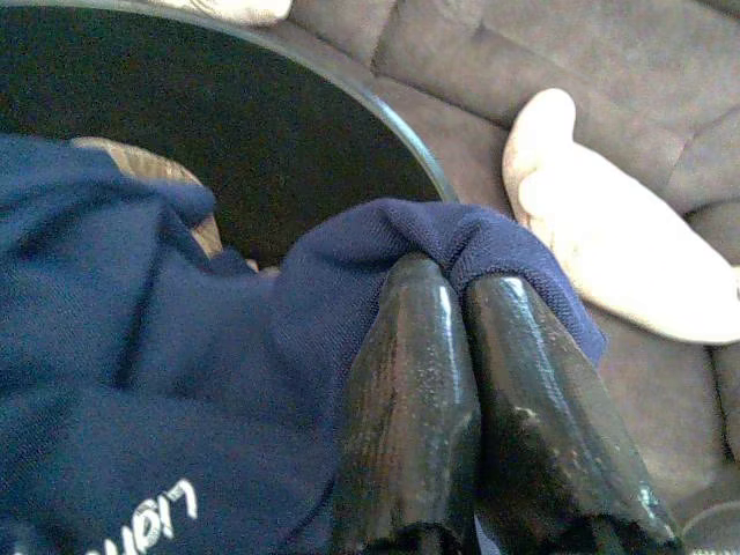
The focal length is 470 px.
Which has the larger distance to the camera, the spot at pixel <419, 359> or the spot at pixel <179, 259>? Answer: the spot at pixel <179, 259>
Tell me if the spot at pixel <553, 411> is nearer to the camera than 1 inch. Answer: no
When you look at this photo, can you tell me which of the two, the spot at pixel <570, 294> or the spot at pixel <696, 120>, is positioned farther away from the camera that took it? Answer: the spot at pixel <696, 120>
How far into the scene is the spot at pixel <491, 350>, counting from the camera? [inches] Answer: 2.5 inches
Determine whether the spot at pixel <485, 45> is located at a distance greater than 50 inches from the camera. Answer: no
